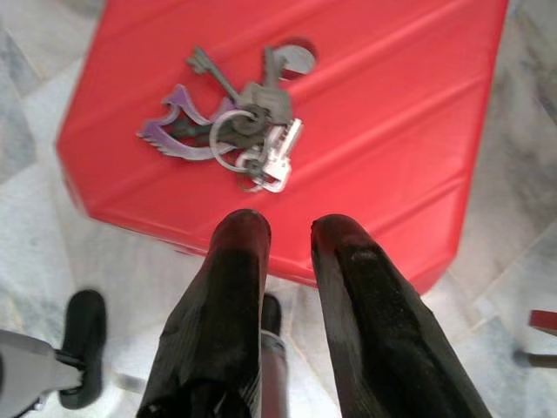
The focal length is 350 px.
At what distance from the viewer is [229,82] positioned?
220 mm

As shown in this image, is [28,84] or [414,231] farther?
[28,84]

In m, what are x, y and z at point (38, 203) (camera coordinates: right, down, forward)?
(-0.447, -0.004, 0.667)

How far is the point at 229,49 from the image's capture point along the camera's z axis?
0.731ft

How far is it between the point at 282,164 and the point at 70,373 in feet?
1.627

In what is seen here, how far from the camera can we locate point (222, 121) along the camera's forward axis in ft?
0.693

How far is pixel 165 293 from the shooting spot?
0.644 meters

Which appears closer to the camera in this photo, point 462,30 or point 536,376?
point 462,30

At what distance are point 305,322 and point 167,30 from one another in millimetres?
539

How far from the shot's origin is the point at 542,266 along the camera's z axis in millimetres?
649

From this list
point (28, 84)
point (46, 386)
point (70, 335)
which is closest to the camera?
point (46, 386)

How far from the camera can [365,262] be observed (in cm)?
6.9

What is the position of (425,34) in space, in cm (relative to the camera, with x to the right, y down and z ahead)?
(9.6, -10.9, 22.2)

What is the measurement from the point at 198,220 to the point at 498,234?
0.648 m

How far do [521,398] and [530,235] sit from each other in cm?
29.4

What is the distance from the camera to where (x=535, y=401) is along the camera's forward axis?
24.67 inches

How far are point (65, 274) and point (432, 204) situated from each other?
66.5 cm

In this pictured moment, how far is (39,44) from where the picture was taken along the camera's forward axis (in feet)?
2.321

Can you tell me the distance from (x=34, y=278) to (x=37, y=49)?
453 mm

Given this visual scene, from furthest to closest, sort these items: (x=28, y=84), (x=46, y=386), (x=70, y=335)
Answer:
(x=28, y=84)
(x=70, y=335)
(x=46, y=386)

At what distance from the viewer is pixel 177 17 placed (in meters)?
0.227

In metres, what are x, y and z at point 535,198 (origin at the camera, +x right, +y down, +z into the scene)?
(0.499, -0.013, 0.663)

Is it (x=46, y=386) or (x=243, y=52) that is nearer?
(x=243, y=52)
